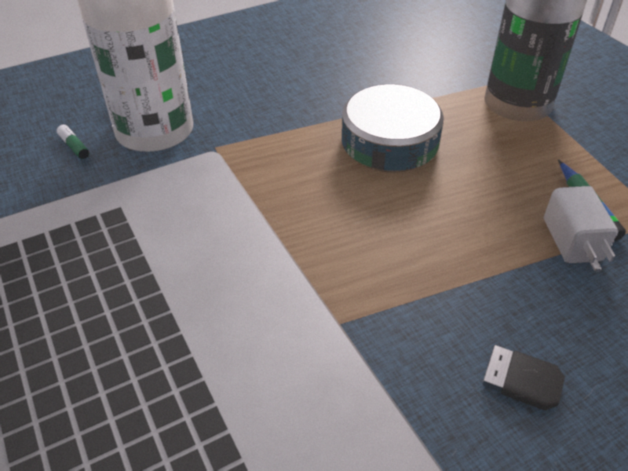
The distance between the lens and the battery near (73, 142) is 53.9cm.
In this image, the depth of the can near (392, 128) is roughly 51.0cm.
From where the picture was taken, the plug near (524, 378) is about 37.7cm away.
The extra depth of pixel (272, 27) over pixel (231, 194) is 21.1cm.
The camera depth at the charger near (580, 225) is 43.4cm.
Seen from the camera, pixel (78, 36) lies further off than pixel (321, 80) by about 196.2cm.
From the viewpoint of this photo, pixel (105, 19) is 46.1cm away.
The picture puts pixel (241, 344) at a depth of 39.2cm.
